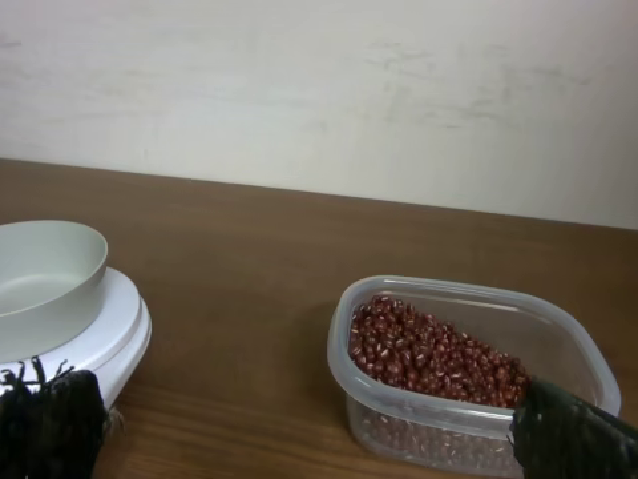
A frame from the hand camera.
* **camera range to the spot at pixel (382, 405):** 8.9 in
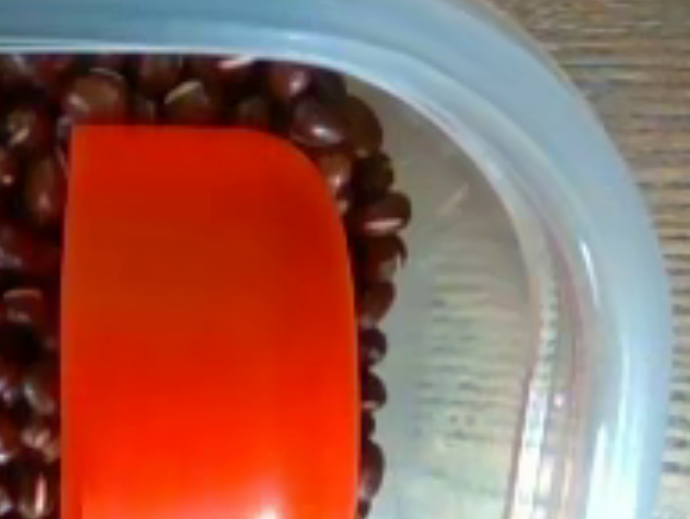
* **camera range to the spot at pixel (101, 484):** 4.1 in
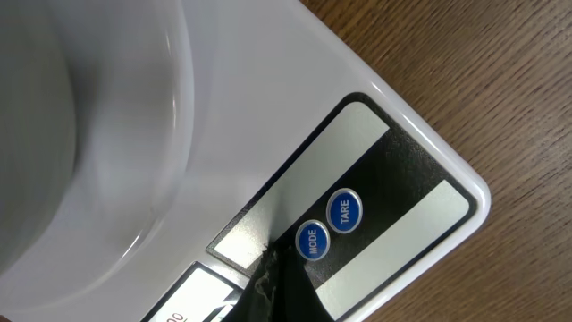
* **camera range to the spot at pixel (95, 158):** 2.7 in
